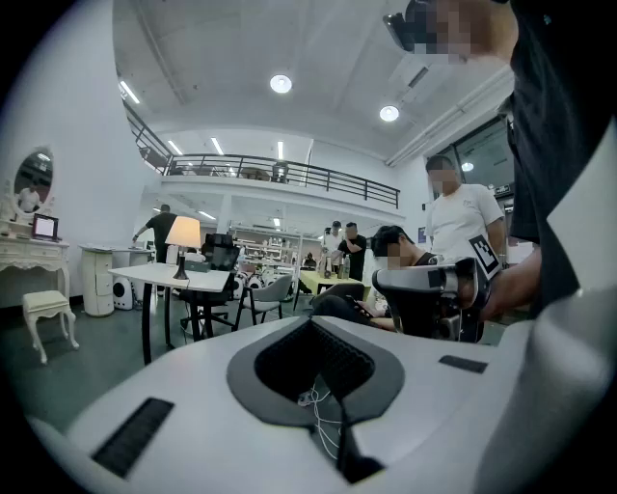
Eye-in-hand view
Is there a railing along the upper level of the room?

Yes, there is.

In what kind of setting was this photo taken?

The photo was taken in a large indoor room with a high ceiling, several tables and chairs, and an upper level.

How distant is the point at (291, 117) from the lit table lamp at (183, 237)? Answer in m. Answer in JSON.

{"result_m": 5.05}

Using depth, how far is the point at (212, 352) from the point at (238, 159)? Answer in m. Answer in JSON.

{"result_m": 5.08}

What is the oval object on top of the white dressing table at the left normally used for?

It is a mirror, which is normally used for viewing one's own reflection.

